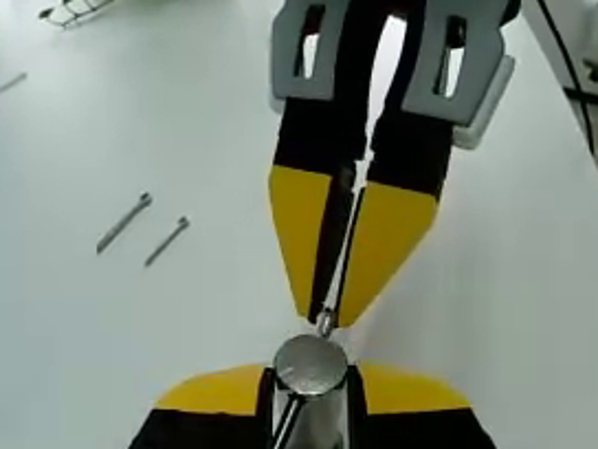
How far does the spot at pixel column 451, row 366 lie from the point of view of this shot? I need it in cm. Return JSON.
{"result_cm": 19.0}

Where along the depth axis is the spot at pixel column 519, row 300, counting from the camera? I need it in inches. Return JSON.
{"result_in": 8.5}

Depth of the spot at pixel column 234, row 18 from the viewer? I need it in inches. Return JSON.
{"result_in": 22.4}

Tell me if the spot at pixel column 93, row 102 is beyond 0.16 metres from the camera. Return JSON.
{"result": true}

